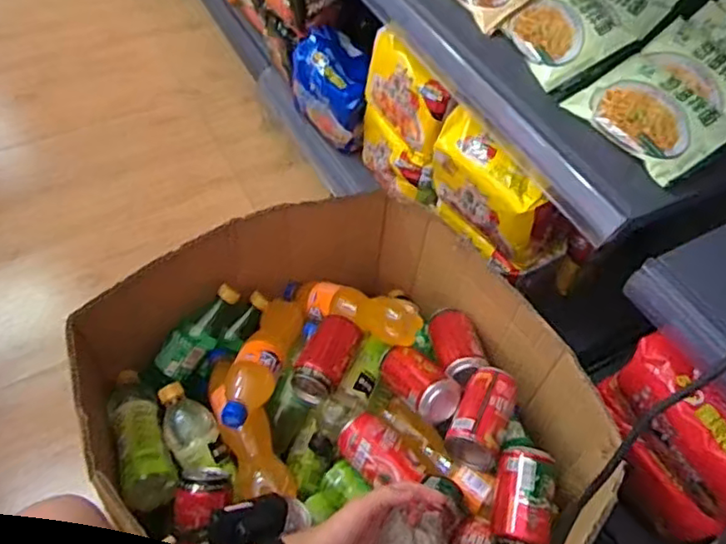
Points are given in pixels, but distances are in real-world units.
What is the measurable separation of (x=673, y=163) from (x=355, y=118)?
0.607 meters

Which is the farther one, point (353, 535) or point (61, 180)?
point (61, 180)

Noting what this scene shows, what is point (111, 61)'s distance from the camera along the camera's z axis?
1.613 metres

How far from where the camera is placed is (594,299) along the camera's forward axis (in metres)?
1.001

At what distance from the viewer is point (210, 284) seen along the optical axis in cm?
87.0

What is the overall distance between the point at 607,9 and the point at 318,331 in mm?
567

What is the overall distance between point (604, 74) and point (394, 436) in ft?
1.719

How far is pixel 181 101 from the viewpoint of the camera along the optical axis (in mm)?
1540

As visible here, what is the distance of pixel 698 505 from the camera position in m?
0.685

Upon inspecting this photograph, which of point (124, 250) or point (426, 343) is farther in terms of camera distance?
point (124, 250)

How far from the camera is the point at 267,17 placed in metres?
1.238

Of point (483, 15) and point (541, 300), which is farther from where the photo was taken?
point (541, 300)

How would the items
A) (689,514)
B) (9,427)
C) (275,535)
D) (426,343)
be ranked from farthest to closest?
(9,427) > (426,343) > (689,514) > (275,535)

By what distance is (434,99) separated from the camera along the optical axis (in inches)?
36.33

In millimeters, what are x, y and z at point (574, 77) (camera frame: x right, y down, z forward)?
(267, -245, 762)

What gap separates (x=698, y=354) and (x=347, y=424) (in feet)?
1.350

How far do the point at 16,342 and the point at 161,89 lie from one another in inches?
30.34

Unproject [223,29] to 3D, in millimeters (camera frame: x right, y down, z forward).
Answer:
(-380, -661, 1634)

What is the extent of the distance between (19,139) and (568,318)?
1.296 m

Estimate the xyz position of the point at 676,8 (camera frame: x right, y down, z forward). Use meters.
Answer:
(0.396, -0.333, 0.766)

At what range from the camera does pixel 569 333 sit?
3.356 feet

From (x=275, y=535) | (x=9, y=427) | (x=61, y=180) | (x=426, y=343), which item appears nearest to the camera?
(x=275, y=535)

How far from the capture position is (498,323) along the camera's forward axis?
0.835 m
